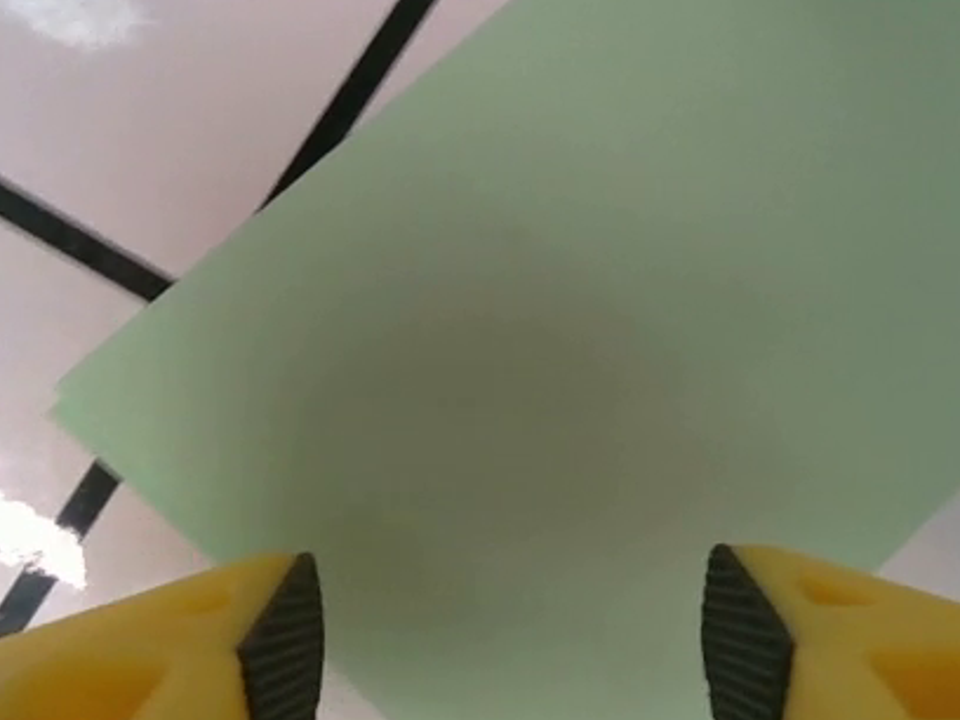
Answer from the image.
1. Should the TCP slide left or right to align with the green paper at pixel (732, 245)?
Right, as far as I can tell.
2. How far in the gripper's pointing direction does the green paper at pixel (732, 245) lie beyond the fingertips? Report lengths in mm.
About 44 mm.
